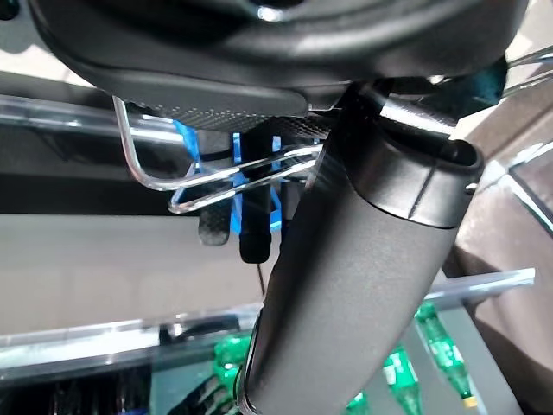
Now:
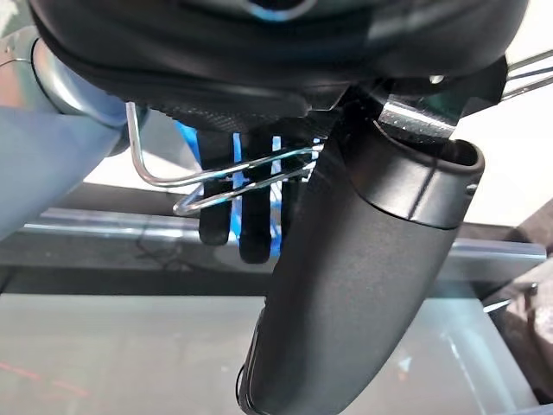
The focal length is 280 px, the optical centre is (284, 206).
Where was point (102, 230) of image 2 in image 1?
[32, 123]
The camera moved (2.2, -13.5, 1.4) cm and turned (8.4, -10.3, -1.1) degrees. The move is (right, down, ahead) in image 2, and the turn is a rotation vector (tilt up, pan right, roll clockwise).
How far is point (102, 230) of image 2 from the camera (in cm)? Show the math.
Same point in image 1: (32, 123)
Lens distortion: small
Without the rotation = (32, 123) rotated by (-8.4, 10.3, 1.1) degrees = (118, 170)
Parallax in y = 170 − 230 = -60 px
Pixels from centre = 170 − 206 = -36 px
Depth = (focal length × move down − pixels from centre × move ahead) / parallax = (280 × (-13.5) − (-36) × 1.4) / (-60) = (-3780 − (-50.4)) / (-60) = -3729.6 / (-60) = 62.2 cm
